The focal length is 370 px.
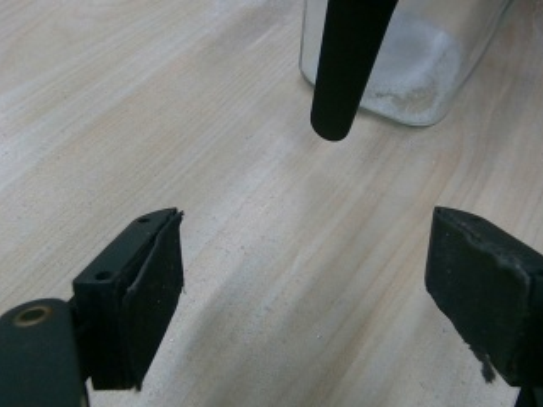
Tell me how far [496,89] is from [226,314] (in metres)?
0.167

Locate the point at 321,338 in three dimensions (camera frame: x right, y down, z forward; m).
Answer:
(0.017, 0.044, 0.121)

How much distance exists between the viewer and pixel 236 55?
0.189 meters

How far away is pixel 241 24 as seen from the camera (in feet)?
0.662

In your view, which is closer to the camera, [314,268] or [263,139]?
[314,268]

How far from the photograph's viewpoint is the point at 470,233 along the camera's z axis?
0.262 ft

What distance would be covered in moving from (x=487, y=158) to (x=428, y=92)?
0.128 feet

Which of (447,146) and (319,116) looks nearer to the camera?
(319,116)

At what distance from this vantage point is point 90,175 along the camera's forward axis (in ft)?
0.498

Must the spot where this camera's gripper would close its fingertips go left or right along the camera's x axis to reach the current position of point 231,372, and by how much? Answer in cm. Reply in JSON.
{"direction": "left", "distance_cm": 2.4}

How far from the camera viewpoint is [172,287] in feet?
0.290

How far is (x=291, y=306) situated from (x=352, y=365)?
0.027 meters

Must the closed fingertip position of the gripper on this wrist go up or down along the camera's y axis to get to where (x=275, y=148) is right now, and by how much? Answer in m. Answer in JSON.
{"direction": "up", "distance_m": 0.031}

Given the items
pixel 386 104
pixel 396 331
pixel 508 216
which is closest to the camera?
pixel 396 331

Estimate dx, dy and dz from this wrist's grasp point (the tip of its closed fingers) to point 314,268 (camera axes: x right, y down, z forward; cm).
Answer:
(0.4, 1.6, 1.9)

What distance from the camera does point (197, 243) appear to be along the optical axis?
137 mm

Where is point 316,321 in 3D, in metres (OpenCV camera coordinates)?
(0.015, 0.040, 0.124)

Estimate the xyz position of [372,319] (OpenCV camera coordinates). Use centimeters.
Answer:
(3.4, 3.9, 12.4)

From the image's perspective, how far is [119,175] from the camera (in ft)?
0.498

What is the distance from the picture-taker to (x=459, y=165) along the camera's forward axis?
15.6 cm

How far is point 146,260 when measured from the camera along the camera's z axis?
74 millimetres

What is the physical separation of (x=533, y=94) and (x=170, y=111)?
6.92 inches

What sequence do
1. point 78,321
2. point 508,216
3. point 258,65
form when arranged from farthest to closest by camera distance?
point 258,65 > point 508,216 > point 78,321

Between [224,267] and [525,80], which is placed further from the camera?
[525,80]

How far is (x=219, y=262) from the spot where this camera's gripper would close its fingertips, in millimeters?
39

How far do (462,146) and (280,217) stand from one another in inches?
3.48

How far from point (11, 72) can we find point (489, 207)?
0.228 m
